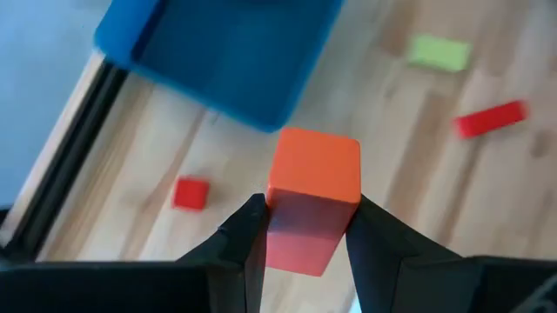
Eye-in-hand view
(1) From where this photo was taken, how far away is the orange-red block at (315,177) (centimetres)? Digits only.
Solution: 9.1
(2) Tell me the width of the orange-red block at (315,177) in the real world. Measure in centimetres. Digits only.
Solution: 2.9
